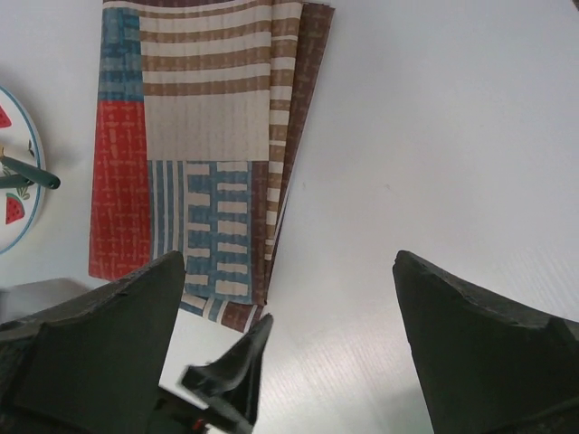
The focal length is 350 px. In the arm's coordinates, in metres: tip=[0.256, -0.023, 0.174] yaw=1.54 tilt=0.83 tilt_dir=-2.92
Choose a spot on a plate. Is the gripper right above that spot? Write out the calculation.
Plate: at (21, 203)
Going straight down, the gripper lands at: (339, 216)
Offset right in the picture ≈ -0.359 m
Offset up in the picture ≈ 0.005 m
Picture right, in the arm's axes = (cos(yaw), sin(yaw)) = (cos(1.54), sin(1.54)) = (0.031, 1.000)
Picture up, in the arm's axes = (-sin(yaw), cos(yaw)) = (-1.000, 0.031)
Move = offset right × picture right + offset up × picture up = -0.359 × (0.031, 1.000) + 0.005 × (-1.000, 0.031) = (-0.016, -0.359) m
Target = tip + move = (0.256, -0.023) + (-0.016, -0.359) = (0.240, -0.382) m
Distance to move = √((-0.016)² + (-0.359)²) = 0.359 m
Lined up (within 0.02 m)? 0.359 ≥ 0.02, so no
